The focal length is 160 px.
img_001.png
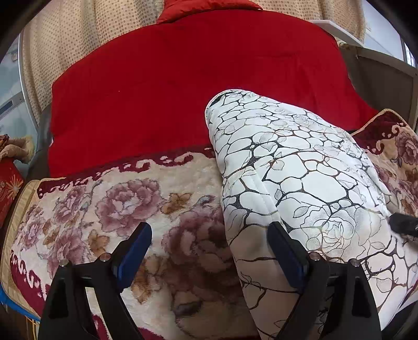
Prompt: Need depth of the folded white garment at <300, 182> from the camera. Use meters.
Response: ~0.111 meters.

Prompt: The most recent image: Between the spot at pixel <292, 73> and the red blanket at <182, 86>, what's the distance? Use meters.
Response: ~0.342 meters.

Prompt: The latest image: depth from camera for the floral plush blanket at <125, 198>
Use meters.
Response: ~0.257 meters.

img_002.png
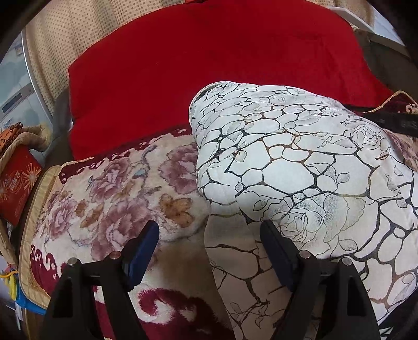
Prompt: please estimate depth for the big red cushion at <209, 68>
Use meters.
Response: ~0.365 meters.

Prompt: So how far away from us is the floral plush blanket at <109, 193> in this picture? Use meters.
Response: ~0.270 meters.

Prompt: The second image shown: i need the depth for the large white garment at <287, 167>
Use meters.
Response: ~0.116 meters.

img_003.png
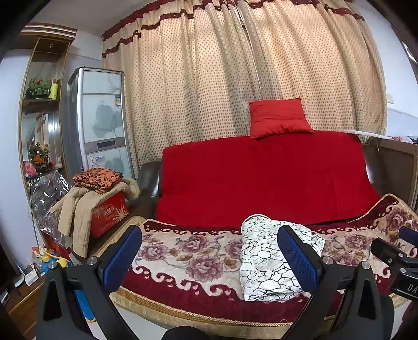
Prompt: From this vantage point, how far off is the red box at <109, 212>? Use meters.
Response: ~0.773 meters.

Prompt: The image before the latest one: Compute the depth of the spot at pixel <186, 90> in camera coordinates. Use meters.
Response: ~0.382 meters.

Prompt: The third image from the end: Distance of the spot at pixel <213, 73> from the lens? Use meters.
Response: ~0.395 meters.

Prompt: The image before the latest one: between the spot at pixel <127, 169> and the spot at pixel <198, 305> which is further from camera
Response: The spot at pixel <127, 169>.

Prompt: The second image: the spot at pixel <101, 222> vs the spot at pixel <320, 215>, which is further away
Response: The spot at pixel <101, 222>.

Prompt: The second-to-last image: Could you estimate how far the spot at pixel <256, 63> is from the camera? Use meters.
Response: ~0.345 meters.

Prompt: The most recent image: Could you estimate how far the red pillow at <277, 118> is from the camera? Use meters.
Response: ~0.917 meters.

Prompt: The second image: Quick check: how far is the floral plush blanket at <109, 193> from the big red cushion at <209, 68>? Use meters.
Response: ~0.397 meters.

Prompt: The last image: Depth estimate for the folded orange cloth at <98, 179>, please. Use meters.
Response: ~0.721 meters.

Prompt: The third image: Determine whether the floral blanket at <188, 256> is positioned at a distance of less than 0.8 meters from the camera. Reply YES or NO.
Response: YES.

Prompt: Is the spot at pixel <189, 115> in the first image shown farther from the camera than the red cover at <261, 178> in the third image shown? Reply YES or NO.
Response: NO.

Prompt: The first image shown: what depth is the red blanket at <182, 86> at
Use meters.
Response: ~0.405 meters.

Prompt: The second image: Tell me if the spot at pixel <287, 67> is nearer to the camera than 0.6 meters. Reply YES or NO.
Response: YES.

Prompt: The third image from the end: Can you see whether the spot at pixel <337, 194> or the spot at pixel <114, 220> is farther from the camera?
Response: The spot at pixel <114, 220>.

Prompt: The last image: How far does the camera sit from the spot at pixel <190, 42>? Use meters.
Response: ~0.986 meters.

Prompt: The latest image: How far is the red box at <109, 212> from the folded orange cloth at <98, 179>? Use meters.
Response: ~0.197 meters.

